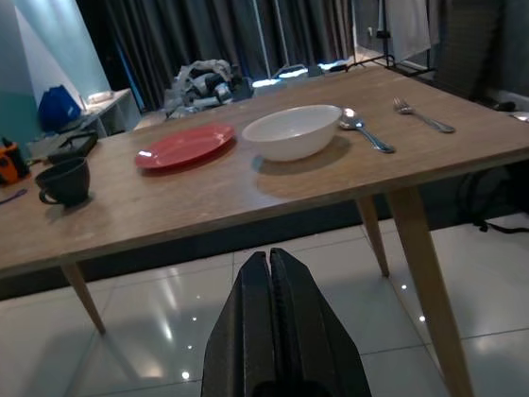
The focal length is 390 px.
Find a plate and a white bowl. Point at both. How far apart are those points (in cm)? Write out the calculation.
Plate: pixel (183, 146), depth: about 84.7 cm
White bowl: pixel (286, 142), depth: about 54.7 cm
Offset in the image plane: about 18.3 cm
Depth offset = 84.7 - 54.7 = 30.0 cm
Straight-line distance = sqrt(offset in the image plane^2 + depth offset^2) = sqrt(18.3^2 + 30.0^2) = 35.1 cm
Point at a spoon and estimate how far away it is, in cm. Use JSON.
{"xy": [351, 122], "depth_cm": 65.3}
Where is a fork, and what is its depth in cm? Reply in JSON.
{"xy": [401, 108], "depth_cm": 67.1}
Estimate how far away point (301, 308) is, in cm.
7.9
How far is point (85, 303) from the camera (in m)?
1.39
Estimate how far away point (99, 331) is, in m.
1.51
